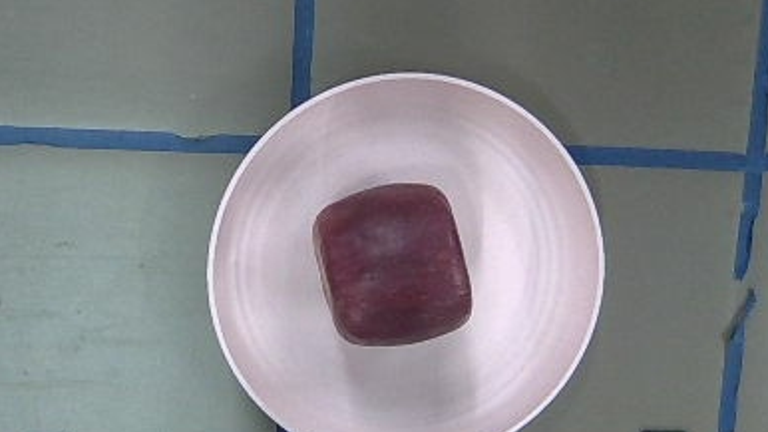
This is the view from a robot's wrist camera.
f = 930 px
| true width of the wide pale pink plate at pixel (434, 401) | 194mm |
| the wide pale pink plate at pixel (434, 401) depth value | 483mm |
